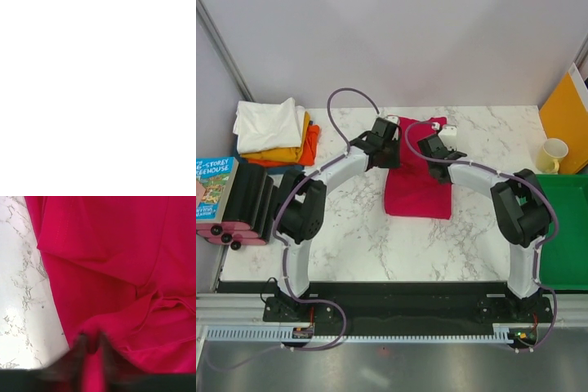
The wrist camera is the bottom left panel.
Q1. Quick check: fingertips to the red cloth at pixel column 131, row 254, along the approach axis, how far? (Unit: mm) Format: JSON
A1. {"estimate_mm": 92}

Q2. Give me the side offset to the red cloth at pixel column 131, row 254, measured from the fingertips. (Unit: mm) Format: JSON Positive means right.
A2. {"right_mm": 40}

